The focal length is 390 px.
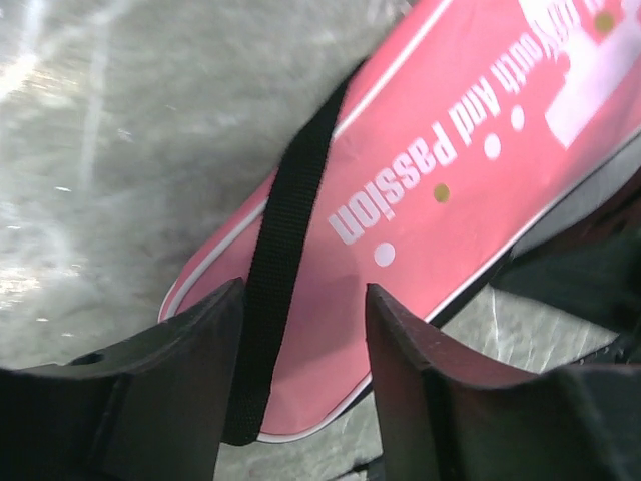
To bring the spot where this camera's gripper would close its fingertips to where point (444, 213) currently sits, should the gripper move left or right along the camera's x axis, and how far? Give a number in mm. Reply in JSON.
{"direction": "right", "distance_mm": 65}

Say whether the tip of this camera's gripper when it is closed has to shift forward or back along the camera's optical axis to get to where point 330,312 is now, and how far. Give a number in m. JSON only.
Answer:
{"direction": "forward", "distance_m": 0.022}

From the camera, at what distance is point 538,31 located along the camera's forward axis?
0.191m

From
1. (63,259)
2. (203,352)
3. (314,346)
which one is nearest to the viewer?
(203,352)

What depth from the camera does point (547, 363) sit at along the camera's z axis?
0.315 m

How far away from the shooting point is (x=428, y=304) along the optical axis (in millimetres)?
192

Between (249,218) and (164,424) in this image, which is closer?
(164,424)

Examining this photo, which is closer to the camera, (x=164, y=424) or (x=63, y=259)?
(x=164, y=424)

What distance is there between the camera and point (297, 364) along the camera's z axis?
169 mm

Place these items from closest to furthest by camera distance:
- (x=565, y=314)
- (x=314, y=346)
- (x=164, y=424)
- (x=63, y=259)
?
(x=164, y=424), (x=63, y=259), (x=314, y=346), (x=565, y=314)

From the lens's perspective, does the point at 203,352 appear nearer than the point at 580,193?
Yes

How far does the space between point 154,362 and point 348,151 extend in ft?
0.399

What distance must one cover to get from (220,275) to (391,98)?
105 millimetres

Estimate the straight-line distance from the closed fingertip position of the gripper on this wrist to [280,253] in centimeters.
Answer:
2.1

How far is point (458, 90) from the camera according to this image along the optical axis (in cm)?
18.0

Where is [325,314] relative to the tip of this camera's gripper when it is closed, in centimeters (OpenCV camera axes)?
(0.8, 1.3, 2.2)

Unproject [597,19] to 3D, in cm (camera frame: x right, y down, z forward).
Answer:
(14.6, -11.7, 20.4)

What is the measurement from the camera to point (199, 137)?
0.158 m

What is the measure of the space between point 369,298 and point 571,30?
0.593ft

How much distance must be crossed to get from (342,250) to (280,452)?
12.2 centimetres

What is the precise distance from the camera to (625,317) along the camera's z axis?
211 mm

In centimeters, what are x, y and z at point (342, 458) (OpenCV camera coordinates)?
(1.4, 12.9, 23.3)

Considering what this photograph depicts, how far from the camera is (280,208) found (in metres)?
0.162

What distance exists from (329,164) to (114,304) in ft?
0.344

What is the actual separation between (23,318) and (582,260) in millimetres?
261

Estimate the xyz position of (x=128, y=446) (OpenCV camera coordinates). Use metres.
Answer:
(-0.032, 0.034, 0.064)

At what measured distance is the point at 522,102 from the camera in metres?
0.194
